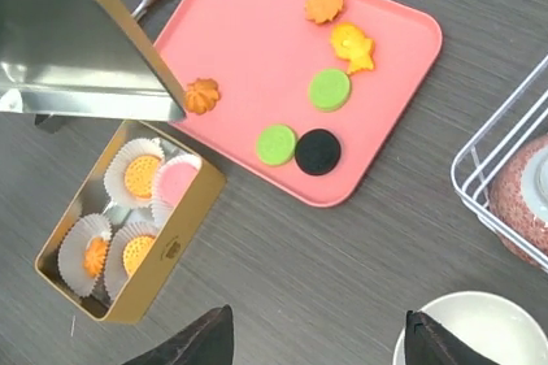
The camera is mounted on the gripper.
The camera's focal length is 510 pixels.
Toward the yellow bear-printed tin lid, does the tan box @ (x=139, y=291) need to move up or down in the image?
Answer:
up
As seen in the frame, on which horizontal side of the tan box @ (x=139, y=291) are the fingertips?
Answer:
right
As seen in the frame, on which horizontal side of the fingertips is the yellow bear-printed tin lid?
Answer:
left
With the yellow bear-printed tin lid as the destination, does the tan box @ (x=139, y=291) travel closer to the camera or farther from the camera?
Answer:
closer
